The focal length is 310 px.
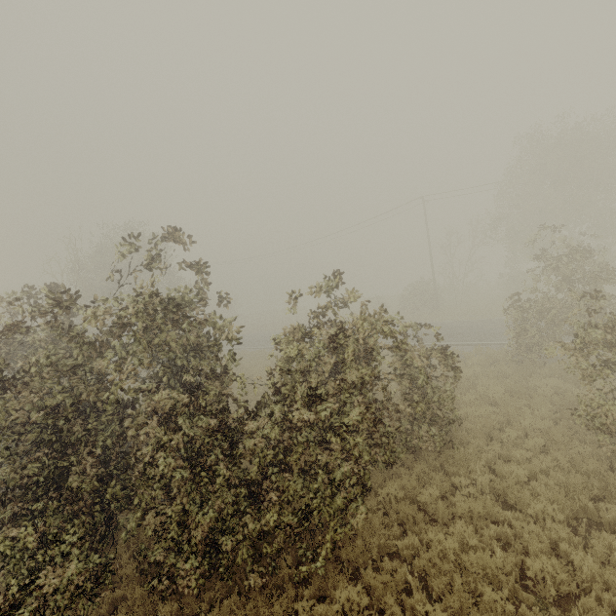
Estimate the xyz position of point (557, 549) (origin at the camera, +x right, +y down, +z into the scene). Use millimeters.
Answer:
(4792, 4645, 6010)

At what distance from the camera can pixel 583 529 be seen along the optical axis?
6.32 meters

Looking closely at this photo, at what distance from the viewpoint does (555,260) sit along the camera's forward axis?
1402 centimetres

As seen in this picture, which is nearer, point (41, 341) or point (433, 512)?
point (433, 512)

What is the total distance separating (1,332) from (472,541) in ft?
34.0

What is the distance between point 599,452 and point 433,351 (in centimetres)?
469

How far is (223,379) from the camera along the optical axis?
8.26m

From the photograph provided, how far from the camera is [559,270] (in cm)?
1355

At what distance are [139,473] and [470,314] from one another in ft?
96.0

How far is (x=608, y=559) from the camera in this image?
18.9ft

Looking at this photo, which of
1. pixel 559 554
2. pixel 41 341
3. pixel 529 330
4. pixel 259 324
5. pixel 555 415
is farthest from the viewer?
pixel 259 324

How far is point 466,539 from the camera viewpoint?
6.38 meters

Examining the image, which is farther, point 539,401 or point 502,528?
point 539,401

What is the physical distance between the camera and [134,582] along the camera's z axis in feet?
22.1

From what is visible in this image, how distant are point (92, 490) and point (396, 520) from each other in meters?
6.56

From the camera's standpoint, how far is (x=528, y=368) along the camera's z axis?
44.9 feet

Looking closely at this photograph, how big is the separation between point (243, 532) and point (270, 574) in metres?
0.91

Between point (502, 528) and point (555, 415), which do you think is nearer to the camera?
point (502, 528)

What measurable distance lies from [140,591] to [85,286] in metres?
20.5

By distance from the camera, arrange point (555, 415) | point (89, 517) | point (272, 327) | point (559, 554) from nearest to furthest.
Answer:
point (559, 554)
point (89, 517)
point (555, 415)
point (272, 327)

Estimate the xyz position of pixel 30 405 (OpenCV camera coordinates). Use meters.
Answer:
(-5.52, 1.95, 6.22)

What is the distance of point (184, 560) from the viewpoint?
6.03 meters
